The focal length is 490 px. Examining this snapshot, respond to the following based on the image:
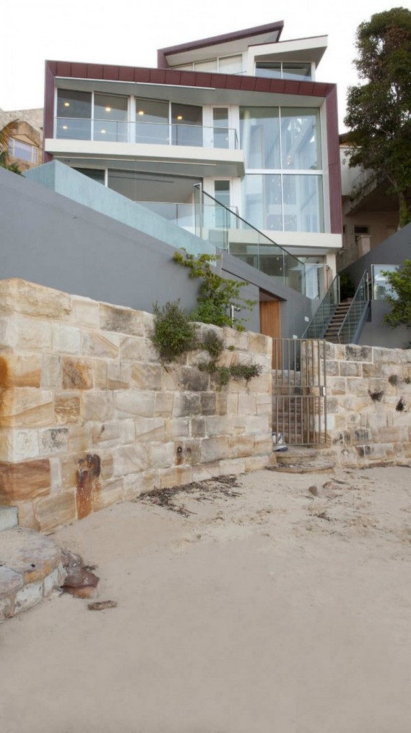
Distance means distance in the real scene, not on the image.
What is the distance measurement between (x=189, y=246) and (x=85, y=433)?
6537 mm

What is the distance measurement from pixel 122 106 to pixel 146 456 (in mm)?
16819

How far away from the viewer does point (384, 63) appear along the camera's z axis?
69.0 ft

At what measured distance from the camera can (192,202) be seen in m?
11.1

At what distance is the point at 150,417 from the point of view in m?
5.44

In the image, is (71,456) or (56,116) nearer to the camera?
(71,456)

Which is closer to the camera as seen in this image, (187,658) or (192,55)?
(187,658)

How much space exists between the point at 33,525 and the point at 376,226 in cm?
2544

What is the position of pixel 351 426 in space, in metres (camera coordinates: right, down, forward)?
(2.64, 1.07, 8.81)

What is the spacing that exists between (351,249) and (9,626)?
23668 millimetres

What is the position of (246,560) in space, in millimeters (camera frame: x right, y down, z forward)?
(338, 1582, 3986)

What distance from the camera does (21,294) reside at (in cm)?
398

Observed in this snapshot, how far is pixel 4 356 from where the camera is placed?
3879 mm

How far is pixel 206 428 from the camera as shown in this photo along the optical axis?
6395 mm

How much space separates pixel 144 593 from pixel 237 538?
131 cm

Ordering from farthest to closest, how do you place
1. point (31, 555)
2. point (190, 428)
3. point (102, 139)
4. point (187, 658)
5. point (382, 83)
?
point (382, 83)
point (102, 139)
point (190, 428)
point (31, 555)
point (187, 658)

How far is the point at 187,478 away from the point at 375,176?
20290mm

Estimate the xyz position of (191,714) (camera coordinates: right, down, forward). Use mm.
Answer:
(-66, 1626, 2283)

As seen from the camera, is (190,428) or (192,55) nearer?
(190,428)

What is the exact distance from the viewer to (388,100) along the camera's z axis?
67.6 feet

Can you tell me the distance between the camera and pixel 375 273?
14922mm

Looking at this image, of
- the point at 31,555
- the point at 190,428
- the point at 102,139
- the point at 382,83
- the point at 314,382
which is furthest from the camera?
the point at 382,83

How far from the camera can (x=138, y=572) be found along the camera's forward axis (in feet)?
12.0
